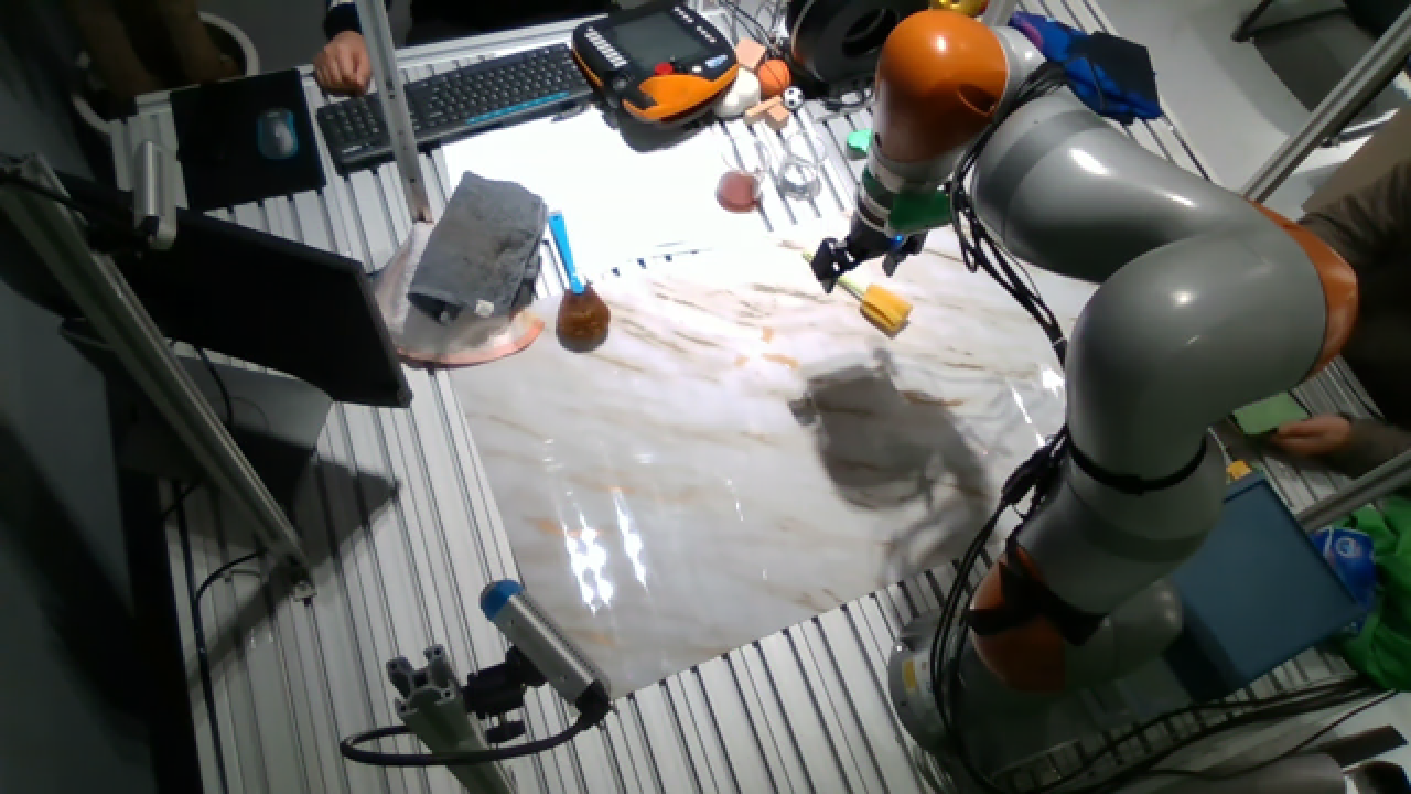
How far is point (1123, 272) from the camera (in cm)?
73.9
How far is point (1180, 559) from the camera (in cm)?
85.9
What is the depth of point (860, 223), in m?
1.20
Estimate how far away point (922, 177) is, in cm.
107.1
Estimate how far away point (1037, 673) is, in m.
0.95
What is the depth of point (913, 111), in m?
0.98
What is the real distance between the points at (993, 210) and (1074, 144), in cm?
8.7
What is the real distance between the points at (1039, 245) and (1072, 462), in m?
0.19
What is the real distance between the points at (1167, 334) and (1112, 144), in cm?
21.0
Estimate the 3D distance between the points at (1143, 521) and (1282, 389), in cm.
15.7
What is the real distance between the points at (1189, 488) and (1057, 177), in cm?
27.2
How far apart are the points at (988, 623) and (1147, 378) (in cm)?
34.9
